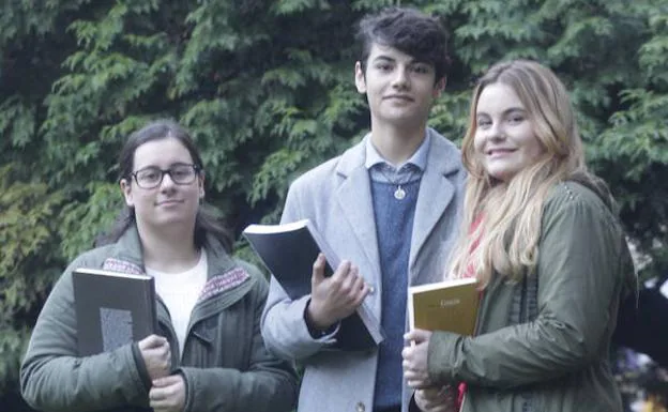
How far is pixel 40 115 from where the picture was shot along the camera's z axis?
14536 mm

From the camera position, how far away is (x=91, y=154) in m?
13.7

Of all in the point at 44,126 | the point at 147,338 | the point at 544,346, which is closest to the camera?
the point at 544,346

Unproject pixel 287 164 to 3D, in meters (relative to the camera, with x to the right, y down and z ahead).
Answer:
(-0.22, -0.20, 12.69)

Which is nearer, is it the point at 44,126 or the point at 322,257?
the point at 322,257

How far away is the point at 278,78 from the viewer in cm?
1322

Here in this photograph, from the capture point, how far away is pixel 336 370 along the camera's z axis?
8048mm

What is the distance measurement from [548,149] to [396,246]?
115 centimetres

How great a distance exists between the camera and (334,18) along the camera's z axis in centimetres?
1349

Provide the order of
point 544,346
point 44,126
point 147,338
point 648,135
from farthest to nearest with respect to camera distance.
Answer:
point 44,126 → point 648,135 → point 147,338 → point 544,346

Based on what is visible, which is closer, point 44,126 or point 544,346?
point 544,346

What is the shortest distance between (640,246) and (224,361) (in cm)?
470

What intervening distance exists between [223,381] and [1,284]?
6.25 meters

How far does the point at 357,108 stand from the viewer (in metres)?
12.9

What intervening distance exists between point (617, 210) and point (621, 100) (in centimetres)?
543

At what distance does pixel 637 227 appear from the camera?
12.6 meters

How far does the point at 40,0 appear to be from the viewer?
1420cm

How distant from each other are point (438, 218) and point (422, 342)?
1053 millimetres

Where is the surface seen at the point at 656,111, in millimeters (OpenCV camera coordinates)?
(1452, -424, 12011)

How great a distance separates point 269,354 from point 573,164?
176 cm

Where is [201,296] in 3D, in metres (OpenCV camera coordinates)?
(-0.41, 0.28, 8.18)

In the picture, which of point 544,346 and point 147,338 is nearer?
point 544,346

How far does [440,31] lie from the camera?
27.1 feet
